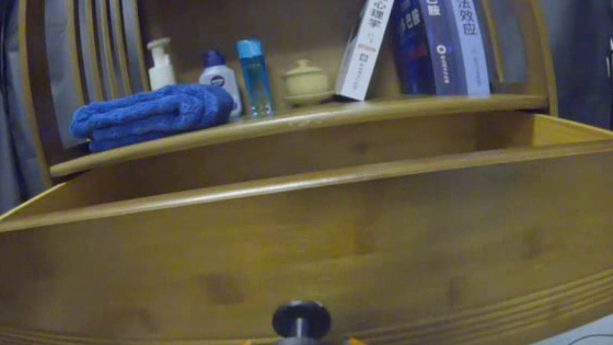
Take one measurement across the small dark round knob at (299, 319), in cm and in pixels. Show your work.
Actual size ≈ 2.5 cm
Edge pixels: (273, 319), (331, 319)
Size in the image = 331 − 273 = 58 px
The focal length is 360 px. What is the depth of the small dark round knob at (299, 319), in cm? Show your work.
Distance from the camera = focal length × actual size / size in the image = 360 × 2.5 / 58 = 15.5 cm
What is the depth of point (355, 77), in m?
0.452
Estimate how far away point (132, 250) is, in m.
0.144
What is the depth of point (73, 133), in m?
0.348
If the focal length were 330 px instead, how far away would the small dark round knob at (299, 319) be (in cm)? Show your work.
Distance from the camera = focal length × actual size / size in the image = 330 × 2.5 / 58 = 14.2 cm
